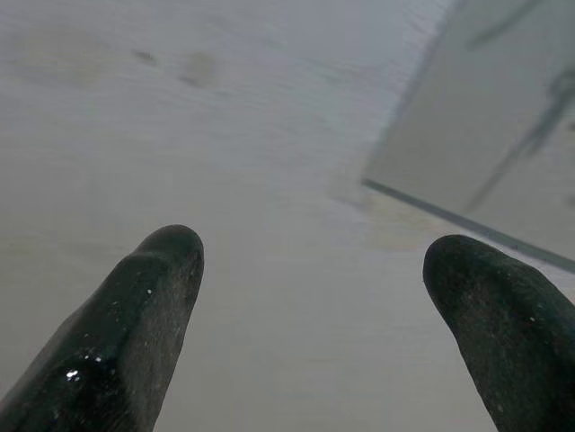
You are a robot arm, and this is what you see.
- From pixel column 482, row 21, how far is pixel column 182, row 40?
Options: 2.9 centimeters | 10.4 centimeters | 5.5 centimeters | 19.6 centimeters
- 19.6 centimeters
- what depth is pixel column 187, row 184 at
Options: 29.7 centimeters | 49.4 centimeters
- 29.7 centimeters
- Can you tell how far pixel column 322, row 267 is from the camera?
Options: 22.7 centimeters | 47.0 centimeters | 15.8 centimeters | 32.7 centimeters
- 32.7 centimeters
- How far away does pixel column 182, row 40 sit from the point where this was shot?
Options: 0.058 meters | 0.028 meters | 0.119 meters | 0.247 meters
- 0.247 meters
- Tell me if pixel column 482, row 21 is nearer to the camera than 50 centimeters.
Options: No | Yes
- Yes
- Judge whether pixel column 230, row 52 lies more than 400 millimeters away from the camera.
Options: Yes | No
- No
